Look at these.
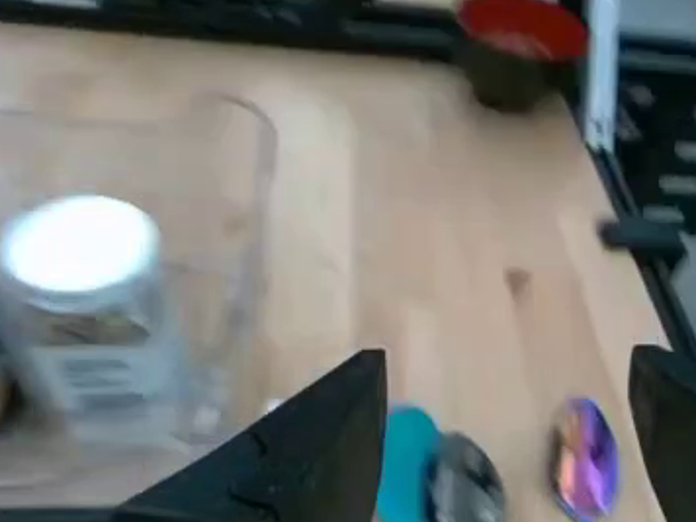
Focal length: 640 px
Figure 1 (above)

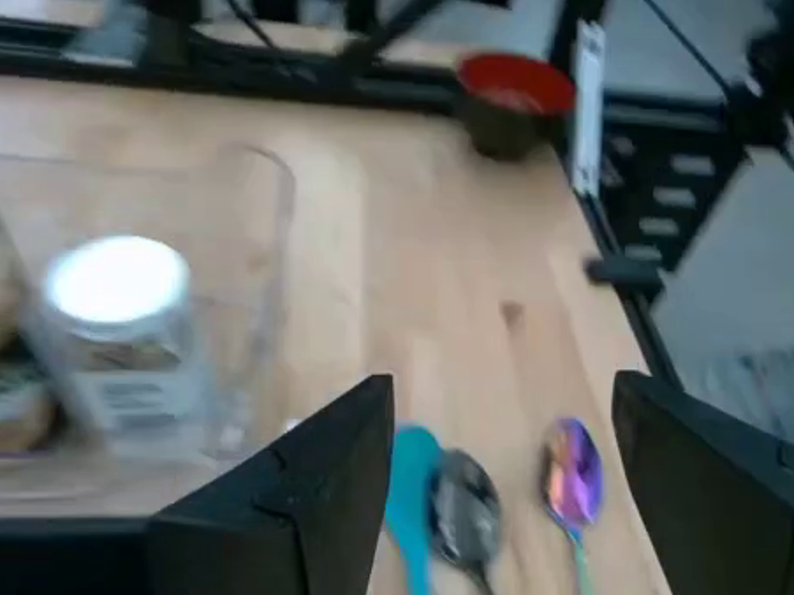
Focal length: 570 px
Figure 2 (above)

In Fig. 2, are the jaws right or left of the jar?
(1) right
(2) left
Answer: 1
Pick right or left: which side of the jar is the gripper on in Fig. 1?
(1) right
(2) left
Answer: 1
